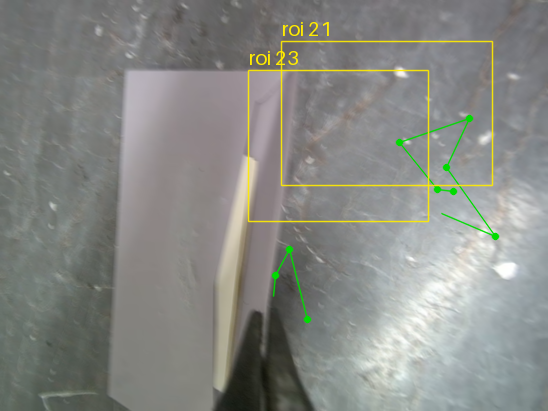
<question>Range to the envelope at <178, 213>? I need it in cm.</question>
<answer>15.2 centimeters</answer>
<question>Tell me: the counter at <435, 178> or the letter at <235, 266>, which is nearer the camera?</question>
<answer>the counter</answer>
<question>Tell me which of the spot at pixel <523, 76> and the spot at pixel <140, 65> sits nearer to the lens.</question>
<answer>the spot at pixel <523, 76></answer>
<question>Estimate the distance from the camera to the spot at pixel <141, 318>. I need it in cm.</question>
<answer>16.4 centimeters</answer>
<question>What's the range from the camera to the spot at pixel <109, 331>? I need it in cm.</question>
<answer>17.3 centimeters</answer>
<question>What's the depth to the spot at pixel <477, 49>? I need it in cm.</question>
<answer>10.6 centimeters</answer>
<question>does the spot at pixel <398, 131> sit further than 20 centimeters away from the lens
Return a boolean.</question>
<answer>false</answer>
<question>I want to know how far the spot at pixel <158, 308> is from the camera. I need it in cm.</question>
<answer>15.9 centimeters</answer>
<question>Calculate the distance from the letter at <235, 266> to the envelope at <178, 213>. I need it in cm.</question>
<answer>5.1 centimeters</answer>
